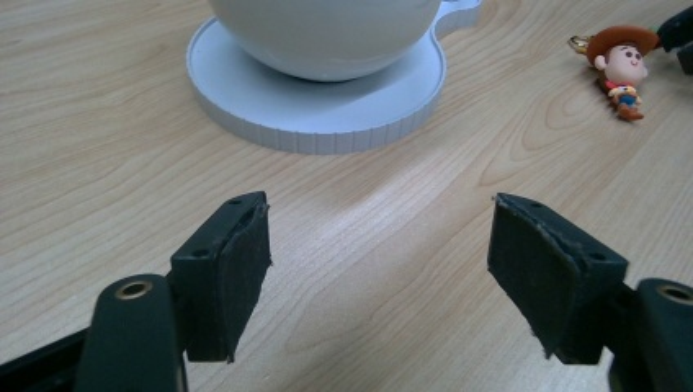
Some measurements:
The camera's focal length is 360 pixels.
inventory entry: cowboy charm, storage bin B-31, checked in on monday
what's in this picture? a robot gripper's two black fingers are over a wooden surface, with a white rounded object on a pale base and a small cowboy figure nearby.
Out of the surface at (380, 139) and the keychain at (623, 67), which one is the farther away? the keychain at (623, 67)
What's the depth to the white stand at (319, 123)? around 196 millimetres
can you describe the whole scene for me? the view looks down on a light wood-grain surface, with two dark gripper fingers held open at the bottom. a white rounded object sits on a flat pale base with a ridged edge at the top. off to the upper right there's a little cowboy charm with a brown hat, next to something black at the edge.
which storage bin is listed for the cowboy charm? it's listed in bin B-31.
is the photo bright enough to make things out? yes, the light is good enough to see everything clearly, though the image looks a little soft.
